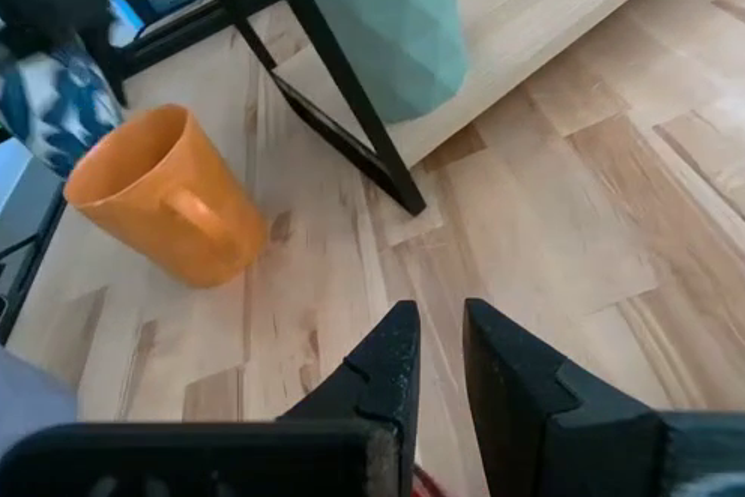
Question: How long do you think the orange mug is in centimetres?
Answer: Approx. 12.1 cm

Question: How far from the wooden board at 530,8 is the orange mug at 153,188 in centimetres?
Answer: Approx. 26.3 cm

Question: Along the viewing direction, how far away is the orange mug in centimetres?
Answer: Approx. 26.3 cm

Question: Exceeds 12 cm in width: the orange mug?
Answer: No

